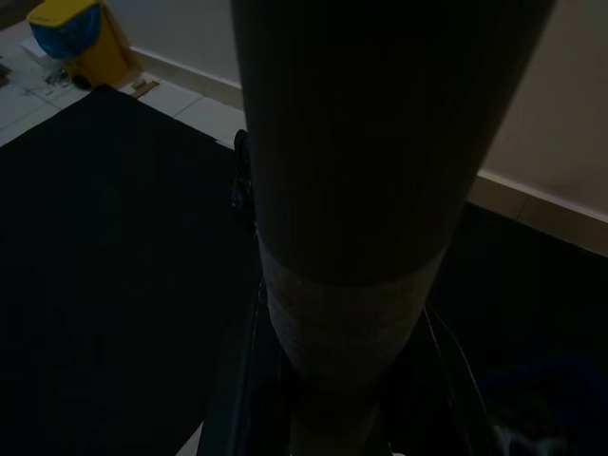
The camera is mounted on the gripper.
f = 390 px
What's the range from the camera to the spot at (262, 321) in centimetres? 6.9 centimeters
Between the spot at (358, 179) and the spot at (555, 215), which is further from where the shot was taken? the spot at (555, 215)
the camera and the spot at (536, 201) less than 50 centimeters apart? (Y/N) N
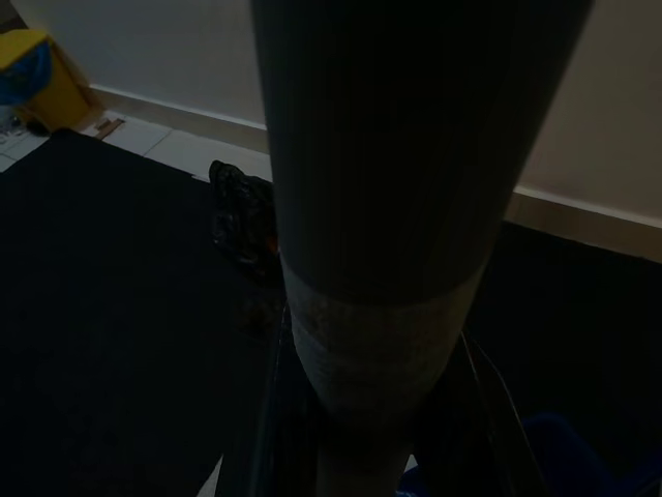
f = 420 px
What's the range from the camera to the spot at (227, 234) in centimetres? 85.7 centimeters
Between the spot at (261, 243) and the spot at (477, 380), which is further from where the shot was taken? the spot at (261, 243)
the camera and the spot at (383, 469) less than 6 centimeters apart? (Y/N) N
